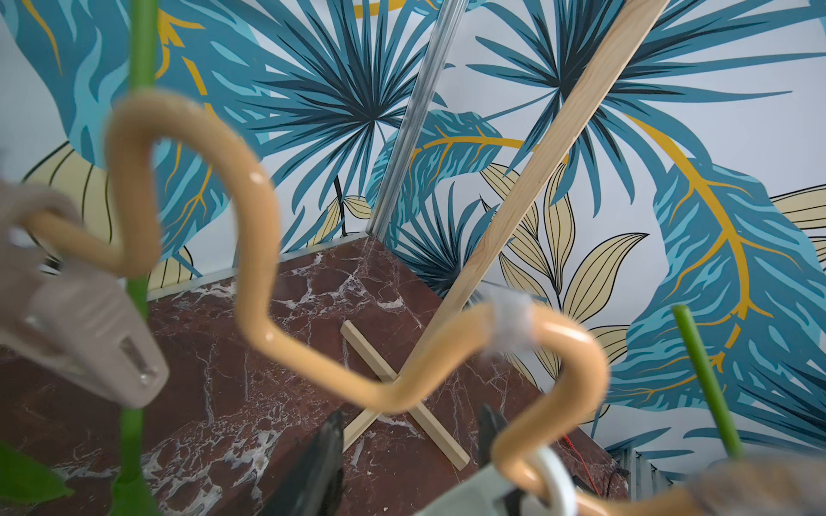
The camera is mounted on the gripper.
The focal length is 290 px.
<question>Distance between end-effector fingertips and the green stem seen at (724, 422) (cm)?</question>
<answer>10.3 cm</answer>
